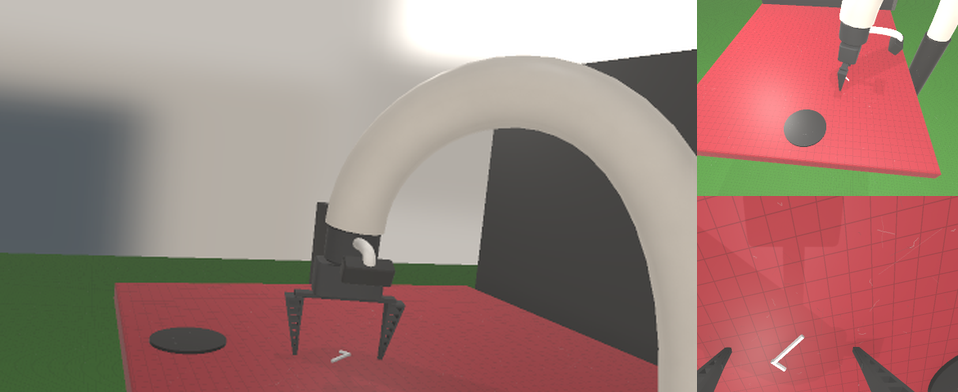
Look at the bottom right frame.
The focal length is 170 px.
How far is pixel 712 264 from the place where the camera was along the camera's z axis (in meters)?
0.110

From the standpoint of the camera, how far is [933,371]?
7.51 inches

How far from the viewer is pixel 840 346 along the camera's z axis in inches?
6.21

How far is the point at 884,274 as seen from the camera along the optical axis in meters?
0.140

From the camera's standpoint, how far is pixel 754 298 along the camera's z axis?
0.411 feet

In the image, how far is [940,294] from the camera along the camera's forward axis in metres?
0.157

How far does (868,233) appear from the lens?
127 mm

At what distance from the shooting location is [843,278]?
0.135 meters
